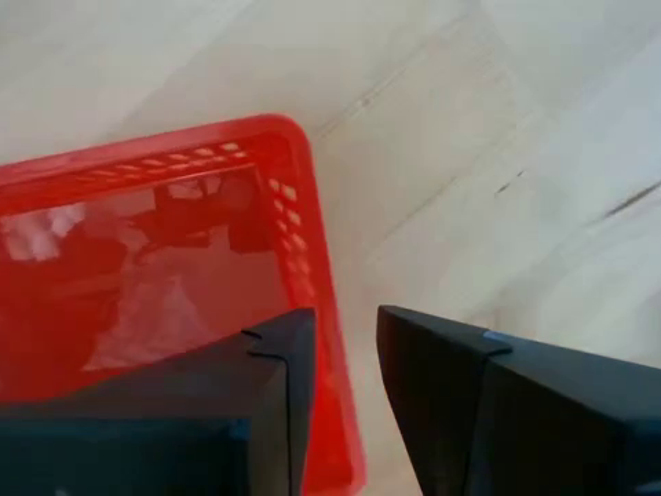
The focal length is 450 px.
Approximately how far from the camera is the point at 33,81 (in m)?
0.136

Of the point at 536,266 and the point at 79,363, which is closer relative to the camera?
the point at 79,363

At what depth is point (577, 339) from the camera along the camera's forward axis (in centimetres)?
20.9

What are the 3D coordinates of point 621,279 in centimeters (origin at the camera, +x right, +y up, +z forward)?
(12.7, -1.4, 20.3)

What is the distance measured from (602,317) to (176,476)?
21.9 centimetres

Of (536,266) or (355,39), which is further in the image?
(536,266)

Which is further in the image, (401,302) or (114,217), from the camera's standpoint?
(401,302)

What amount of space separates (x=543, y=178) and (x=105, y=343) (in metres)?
0.180

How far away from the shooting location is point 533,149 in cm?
17.6

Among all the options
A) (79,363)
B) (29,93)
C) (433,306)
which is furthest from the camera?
(433,306)

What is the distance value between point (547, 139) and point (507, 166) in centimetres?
1.8

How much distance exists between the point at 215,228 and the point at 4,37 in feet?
0.287

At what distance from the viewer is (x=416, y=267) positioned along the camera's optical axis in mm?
182

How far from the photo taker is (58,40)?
13.4 centimetres

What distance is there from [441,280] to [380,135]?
6.5 cm

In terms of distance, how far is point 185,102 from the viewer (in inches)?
5.79

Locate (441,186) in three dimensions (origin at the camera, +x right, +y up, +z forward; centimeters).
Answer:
(4.2, 2.3, 17.3)

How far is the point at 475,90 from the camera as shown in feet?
0.540

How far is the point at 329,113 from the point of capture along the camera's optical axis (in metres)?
0.157

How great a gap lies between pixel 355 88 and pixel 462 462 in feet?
0.408

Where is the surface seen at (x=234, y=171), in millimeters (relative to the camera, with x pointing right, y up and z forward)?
(-33, 26, 152)

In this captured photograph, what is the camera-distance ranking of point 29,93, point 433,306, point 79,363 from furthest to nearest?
point 433,306 → point 79,363 → point 29,93

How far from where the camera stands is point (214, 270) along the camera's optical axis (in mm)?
161
